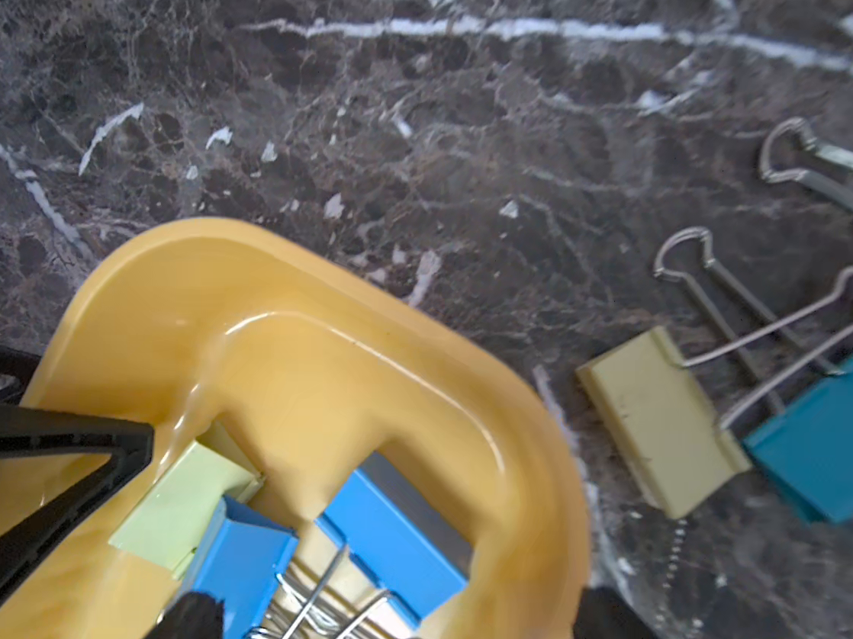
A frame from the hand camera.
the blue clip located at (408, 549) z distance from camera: 17.3 centimetres.
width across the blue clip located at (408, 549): 3.1 centimetres.
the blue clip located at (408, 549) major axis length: 4.9 centimetres.
